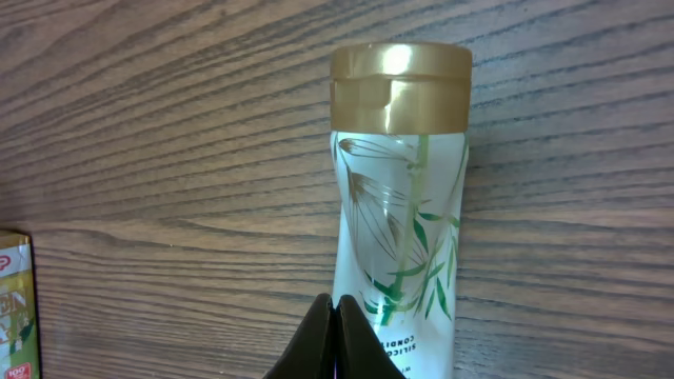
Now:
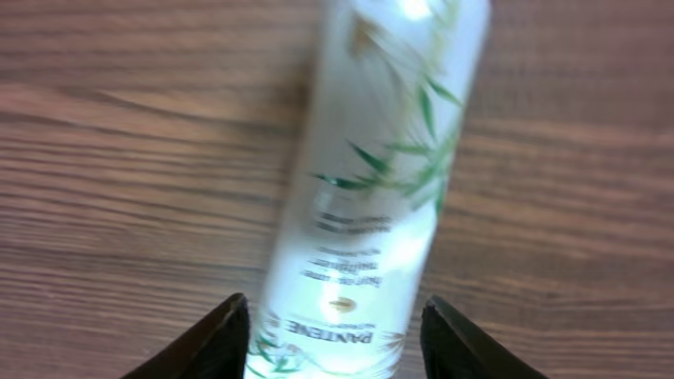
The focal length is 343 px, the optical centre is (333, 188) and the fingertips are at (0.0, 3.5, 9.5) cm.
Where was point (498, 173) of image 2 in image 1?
[523, 261]
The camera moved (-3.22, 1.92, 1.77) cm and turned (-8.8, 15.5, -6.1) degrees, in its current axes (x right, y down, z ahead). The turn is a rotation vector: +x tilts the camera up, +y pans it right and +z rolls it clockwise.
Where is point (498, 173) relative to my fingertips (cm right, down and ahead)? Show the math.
In image 1: (523, 261)
Lens distortion: small
Corrected for the turn = (523, 261) rotated by (8.8, -15.5, 6.1) degrees = (408, 215)
Disparity in x = 408 - 498 = -90 px
Pixels from centre = 408 - 333 = 75 px
Depth = (focal length * move right - pixels from centre * move ahead) / disparity = (343 * (-3.22) - 75 * 1.77) / (-90) = (-1104.46 - 132.75) / (-90) = -1237.21 / (-90) = 13.7 cm
Right of the camera = (x - centre x) * depth / focal length = (498 - 333) * 13.7 / 343 = 6.6 cm
Down from the camera = (y - centre y) * depth / focal length = (173 - 188) * 13.7 / 343 = -0.6 cm
Offset = (right, down, depth) - fingertips = (6.6, -0.6, 13.7) - (0.0, 3.5, 9.5) = (6.6, -4.1, 4.2) cm
Is that point where the fingertips would close? no
